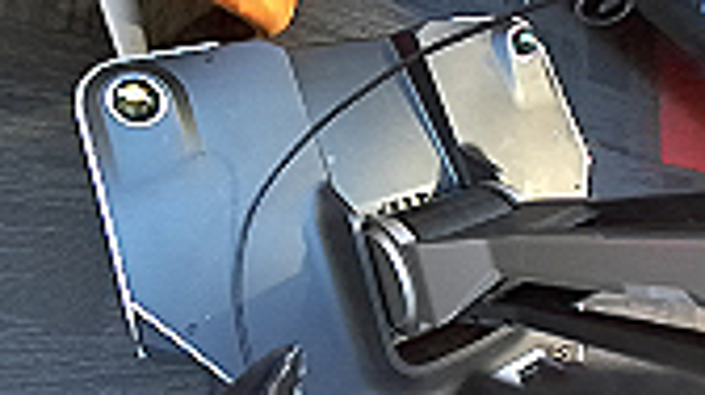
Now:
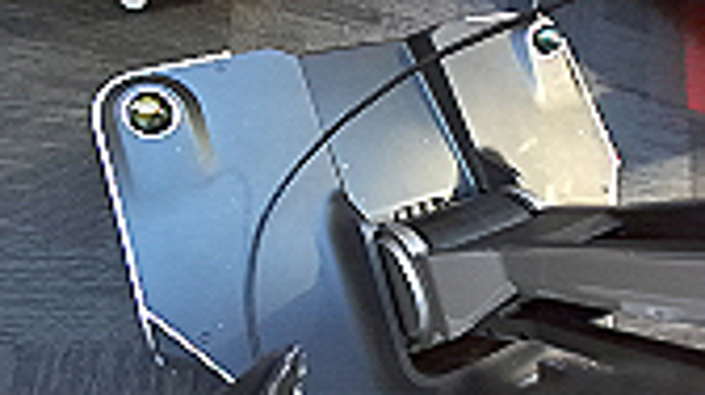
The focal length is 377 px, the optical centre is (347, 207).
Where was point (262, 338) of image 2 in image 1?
[249, 329]
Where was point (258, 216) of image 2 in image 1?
[245, 208]
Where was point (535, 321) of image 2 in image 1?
[519, 306]
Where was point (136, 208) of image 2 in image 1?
[120, 193]
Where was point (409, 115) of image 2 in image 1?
[393, 110]
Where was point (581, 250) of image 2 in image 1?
[566, 236]
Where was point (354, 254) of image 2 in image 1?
[341, 245]
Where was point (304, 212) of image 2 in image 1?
[292, 204]
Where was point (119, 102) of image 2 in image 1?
[102, 89]
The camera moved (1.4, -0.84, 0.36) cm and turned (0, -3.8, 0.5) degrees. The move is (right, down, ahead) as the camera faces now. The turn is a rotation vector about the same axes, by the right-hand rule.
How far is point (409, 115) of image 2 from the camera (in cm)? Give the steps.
Match in image 1: (393, 110)
Lens distortion: small
Corrected for the turn = (393, 110) rotated by (0, 3.8, -0.5) degrees = (418, 108)
Disparity in x = 418 - 409 = 9 px, too small to triangulate
Depth ≈ 50.8 cm
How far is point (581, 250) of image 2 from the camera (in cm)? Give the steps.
Match in image 1: (566, 236)
Lens distortion: small
Corrected for the turn = (566, 236) rotated by (0, 3.8, -0.5) degrees = (601, 235)
Disparity in x = 601 - 581 = 20 px
Pixels from centre = 601 - 347 = 254 px
Depth = (focal length · move right - pixels from centre · move ahead) / disparity = (377 · 1.4 - 254 · 0.36) / 20 = (527.8 - 91.44) / 20 = 436.36 / 20 = 21.8 cm
